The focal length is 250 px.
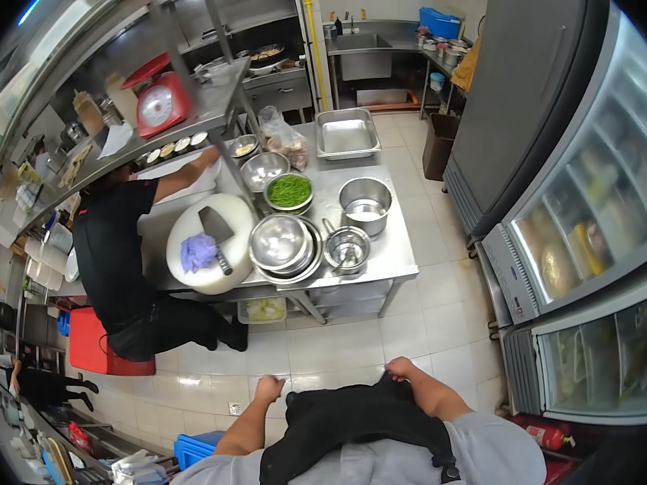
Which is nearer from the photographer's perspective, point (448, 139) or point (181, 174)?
point (181, 174)

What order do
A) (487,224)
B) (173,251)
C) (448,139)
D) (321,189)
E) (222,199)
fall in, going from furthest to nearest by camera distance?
1. (448,139)
2. (487,224)
3. (321,189)
4. (222,199)
5. (173,251)

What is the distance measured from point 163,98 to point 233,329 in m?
1.369

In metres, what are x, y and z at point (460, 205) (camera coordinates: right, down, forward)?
(0.894, -0.248, 1.435)

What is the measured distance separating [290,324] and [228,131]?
4.048 ft

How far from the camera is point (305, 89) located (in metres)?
1.783

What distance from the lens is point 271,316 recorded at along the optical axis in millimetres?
1347

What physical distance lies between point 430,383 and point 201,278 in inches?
28.13

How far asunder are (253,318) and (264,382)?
30.70 inches

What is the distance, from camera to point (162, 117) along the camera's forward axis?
435mm

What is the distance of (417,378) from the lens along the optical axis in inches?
22.28

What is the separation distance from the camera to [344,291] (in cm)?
120.0

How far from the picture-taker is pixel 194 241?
730mm

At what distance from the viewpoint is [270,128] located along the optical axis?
899 mm

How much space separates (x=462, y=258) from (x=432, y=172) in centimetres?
69.6

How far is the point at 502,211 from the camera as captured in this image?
107.7 cm

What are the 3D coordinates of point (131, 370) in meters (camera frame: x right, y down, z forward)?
(-1.404, 0.913, 1.216)

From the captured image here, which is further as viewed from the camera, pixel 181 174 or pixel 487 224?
pixel 487 224

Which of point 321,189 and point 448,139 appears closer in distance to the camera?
point 321,189

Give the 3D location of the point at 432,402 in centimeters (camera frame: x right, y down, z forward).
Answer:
(24.3, 35.3, 43.0)

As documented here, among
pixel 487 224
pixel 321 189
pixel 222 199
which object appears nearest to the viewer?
pixel 222 199

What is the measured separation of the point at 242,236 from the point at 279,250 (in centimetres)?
12.9

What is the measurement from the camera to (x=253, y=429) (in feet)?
1.443
